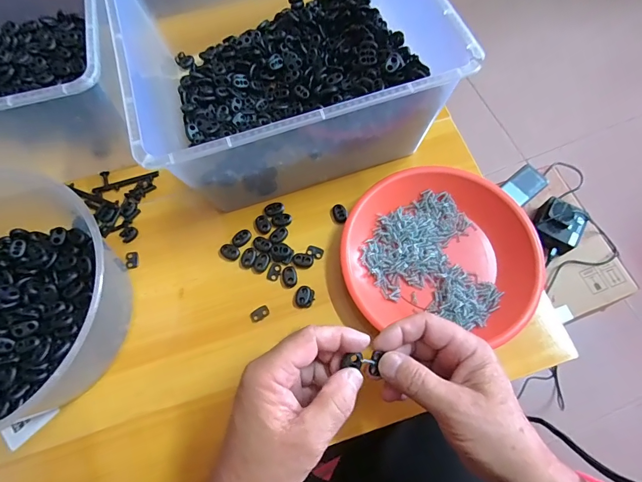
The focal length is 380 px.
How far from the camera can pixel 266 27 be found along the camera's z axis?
0.50 m

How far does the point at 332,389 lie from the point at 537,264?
243mm

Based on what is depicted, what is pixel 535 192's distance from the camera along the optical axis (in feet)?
2.15

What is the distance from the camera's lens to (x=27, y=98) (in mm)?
320

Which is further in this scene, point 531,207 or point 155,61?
point 531,207

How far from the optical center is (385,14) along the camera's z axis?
1.455 ft

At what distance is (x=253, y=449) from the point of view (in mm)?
235

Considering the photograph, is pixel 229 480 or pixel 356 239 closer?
pixel 229 480

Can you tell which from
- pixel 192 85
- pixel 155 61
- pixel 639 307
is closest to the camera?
pixel 155 61

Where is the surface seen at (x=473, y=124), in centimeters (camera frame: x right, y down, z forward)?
(44.9, -34.3, 110.0)

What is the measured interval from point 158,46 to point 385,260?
1.211 feet

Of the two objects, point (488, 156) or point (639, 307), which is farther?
point (488, 156)

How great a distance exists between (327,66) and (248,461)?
418 millimetres

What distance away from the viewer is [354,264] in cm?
38.4

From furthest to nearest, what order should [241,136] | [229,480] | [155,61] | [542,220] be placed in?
[542,220] > [155,61] > [241,136] > [229,480]

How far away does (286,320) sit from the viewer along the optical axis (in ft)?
1.25

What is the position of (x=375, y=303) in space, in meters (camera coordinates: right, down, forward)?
(0.054, 0.061, 0.372)

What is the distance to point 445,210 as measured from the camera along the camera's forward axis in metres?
0.41

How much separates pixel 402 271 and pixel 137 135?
270 millimetres

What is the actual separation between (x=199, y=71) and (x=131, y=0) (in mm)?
99

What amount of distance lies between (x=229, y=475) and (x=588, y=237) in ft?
2.31

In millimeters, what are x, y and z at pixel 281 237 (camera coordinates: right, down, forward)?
(-42, -4, 414)

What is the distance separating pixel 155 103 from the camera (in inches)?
14.28
